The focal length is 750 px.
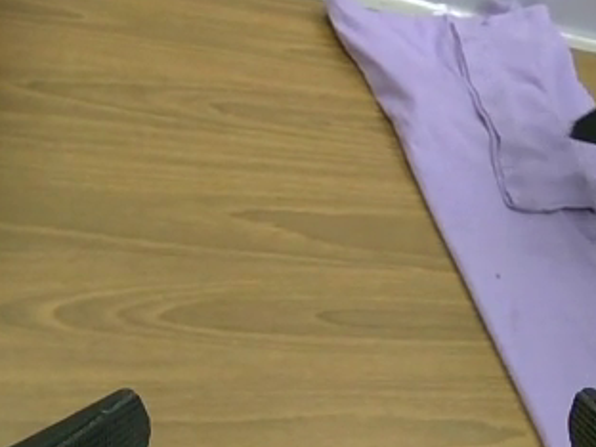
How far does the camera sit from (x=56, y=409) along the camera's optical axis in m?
0.392

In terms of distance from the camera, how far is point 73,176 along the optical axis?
18.96 inches

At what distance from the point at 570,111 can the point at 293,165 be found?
10.78 inches

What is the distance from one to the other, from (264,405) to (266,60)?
0.925 ft

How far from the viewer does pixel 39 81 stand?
1.701ft

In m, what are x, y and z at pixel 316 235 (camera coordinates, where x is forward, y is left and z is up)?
(0.505, -0.013, -0.009)

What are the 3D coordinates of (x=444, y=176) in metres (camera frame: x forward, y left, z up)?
(0.565, -0.111, 0.035)

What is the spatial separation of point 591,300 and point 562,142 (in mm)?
148

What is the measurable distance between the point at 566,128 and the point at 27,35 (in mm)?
419

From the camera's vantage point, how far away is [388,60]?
23.96 inches

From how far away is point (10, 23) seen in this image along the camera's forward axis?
541mm

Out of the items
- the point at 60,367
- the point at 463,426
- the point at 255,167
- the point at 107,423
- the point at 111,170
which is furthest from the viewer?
the point at 255,167

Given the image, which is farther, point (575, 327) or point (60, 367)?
point (575, 327)

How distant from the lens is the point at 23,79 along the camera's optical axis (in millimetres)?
516

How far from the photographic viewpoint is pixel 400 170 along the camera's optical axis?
1.843 feet

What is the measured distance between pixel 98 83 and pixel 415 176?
229mm

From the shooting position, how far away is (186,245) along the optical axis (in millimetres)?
473

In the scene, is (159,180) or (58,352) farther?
(159,180)

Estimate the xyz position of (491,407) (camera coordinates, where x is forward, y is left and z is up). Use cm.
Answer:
(46.0, -12.4, -11.8)

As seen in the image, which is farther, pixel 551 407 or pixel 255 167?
pixel 255 167

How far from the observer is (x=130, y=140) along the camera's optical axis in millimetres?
510

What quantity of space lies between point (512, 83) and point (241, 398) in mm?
380

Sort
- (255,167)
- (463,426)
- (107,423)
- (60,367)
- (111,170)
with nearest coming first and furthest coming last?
1. (107,423)
2. (60,367)
3. (463,426)
4. (111,170)
5. (255,167)
